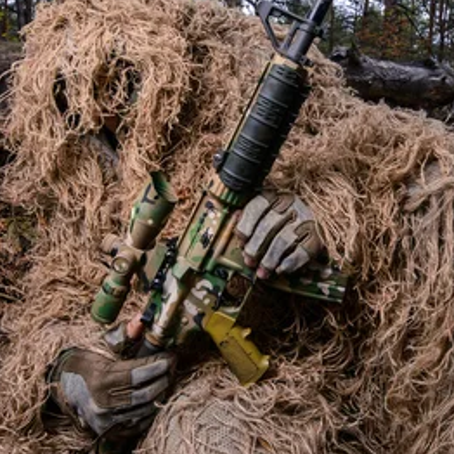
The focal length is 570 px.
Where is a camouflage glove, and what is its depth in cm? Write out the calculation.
Position in the image: (110, 390)
Opposite edges: (51, 387), (165, 394)
Size in the image = sqrt((165 - 51)**2 + (394 - 387)**2) = 114 px
Real size ~ 14.3 cm
Depth = focal length * real size / size in the image = 570 * 14.3 / 114 = 71.5 cm
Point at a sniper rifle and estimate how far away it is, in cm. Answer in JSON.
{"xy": [255, 144], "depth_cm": 68.8}
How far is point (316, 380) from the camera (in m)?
0.716
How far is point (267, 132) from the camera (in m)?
0.685
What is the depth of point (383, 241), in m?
0.715
